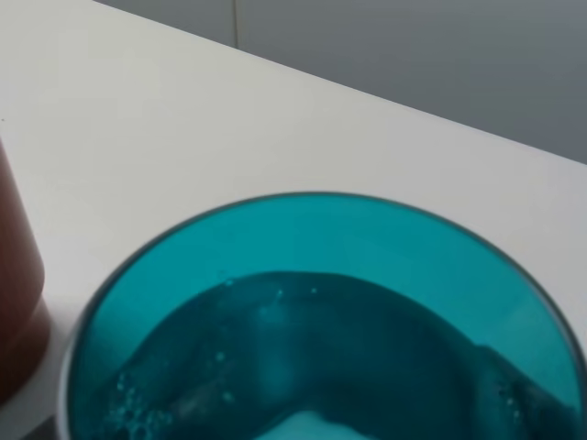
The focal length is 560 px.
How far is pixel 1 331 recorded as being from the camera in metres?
0.169
